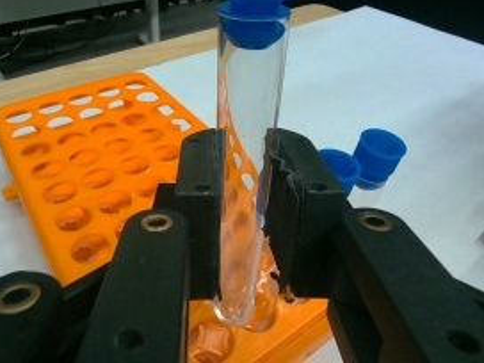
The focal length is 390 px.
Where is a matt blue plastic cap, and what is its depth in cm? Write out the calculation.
Location: (379, 148)
Endpoints: (365, 179), (389, 131)
Apparent size = √((389 − 365)² + (179 − 131)²) = 54 px
Actual size ≈ 2.0 cm
Distance = focal length × actual size ÷ apparent size = 390 × 2.0 ÷ 54 = 14.4 cm
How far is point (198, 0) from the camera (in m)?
2.543
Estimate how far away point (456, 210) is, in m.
0.279
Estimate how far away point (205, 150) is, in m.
0.094
